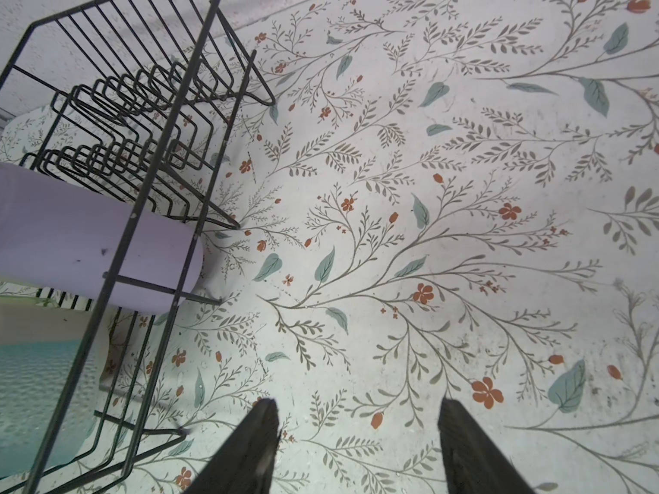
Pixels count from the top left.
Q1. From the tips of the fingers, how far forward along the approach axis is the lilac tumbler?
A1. Close to 10.4 cm.

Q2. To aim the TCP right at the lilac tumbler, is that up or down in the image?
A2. It has to go up to point at the lilac tumbler.

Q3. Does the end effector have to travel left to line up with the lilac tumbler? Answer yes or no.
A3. Yes.

